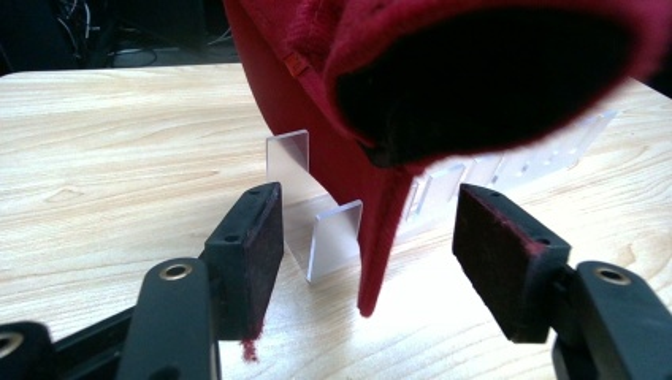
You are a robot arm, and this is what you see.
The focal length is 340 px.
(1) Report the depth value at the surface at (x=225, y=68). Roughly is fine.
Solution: 15 inches
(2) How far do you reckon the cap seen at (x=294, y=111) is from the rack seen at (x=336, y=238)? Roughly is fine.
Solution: 3 inches
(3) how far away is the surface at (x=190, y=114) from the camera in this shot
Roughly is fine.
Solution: 12 inches
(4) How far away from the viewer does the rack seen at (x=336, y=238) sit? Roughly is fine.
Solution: 8 inches
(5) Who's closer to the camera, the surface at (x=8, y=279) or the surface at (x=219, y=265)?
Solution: the surface at (x=219, y=265)
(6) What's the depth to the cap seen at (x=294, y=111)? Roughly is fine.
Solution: 8 inches
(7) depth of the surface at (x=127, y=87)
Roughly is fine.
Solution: 13 inches
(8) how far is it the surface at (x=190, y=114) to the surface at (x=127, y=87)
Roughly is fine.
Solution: 3 inches
